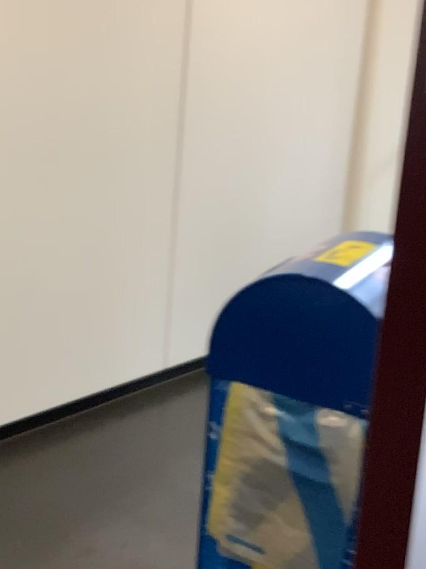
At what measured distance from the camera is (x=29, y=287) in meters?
3.28

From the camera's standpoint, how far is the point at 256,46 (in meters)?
3.81

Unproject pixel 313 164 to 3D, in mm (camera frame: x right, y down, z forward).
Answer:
(415, -498, 4232)

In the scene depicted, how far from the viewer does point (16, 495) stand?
3.05 metres

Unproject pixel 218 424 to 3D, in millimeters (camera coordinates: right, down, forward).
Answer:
(10, 259, 1921)

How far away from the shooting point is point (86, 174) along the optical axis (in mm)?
3369

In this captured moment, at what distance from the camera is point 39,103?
3122 mm

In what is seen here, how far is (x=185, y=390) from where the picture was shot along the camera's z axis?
391cm

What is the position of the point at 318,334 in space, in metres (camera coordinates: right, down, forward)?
(0.18, 0.09, 1.79)

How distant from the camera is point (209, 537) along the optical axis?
199 centimetres

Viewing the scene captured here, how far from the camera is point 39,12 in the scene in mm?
3026

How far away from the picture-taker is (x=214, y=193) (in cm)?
388

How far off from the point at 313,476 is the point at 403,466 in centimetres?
91
